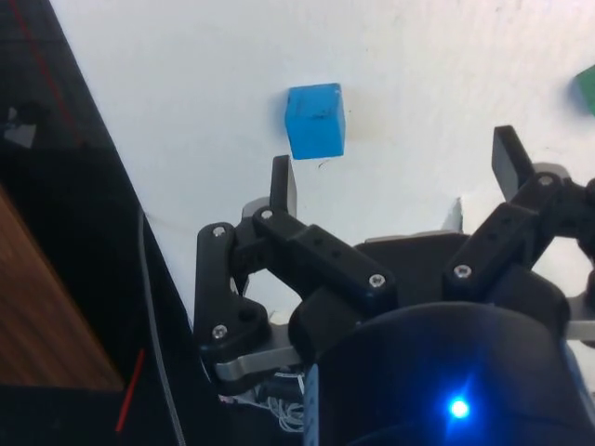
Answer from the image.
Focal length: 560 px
Question: What is the range offset of pixel (x=132, y=382) behind pixel (x=256, y=69), in cm?
Answer: 58.5cm

Question: Looking at this photo, what's the depth of the blue block at (x=316, y=120), in cm?
Answer: 50.5cm

Question: camera to pixel (x=111, y=430) distance pls
Measure in cm.
Answer: 105.6cm

Question: Which is closer to the camera if you compare pixel (x=568, y=145) and pixel (x=144, y=395)?
Answer: pixel (x=568, y=145)

